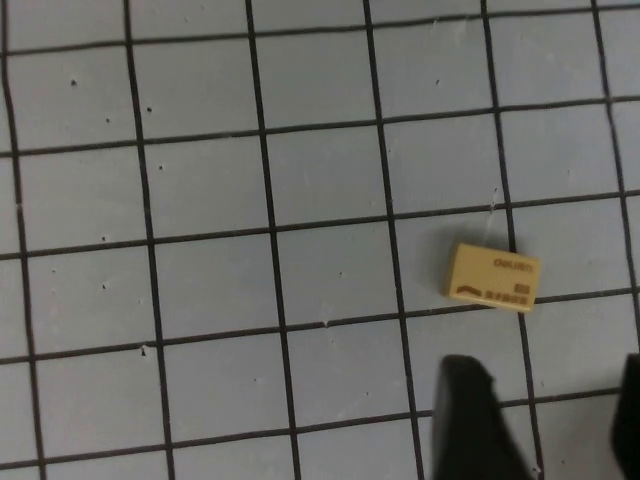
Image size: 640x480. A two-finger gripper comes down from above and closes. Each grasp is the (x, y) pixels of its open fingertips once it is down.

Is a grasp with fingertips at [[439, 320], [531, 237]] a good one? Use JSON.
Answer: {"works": true}

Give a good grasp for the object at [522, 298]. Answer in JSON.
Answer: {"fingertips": [[476, 333], [496, 224]]}

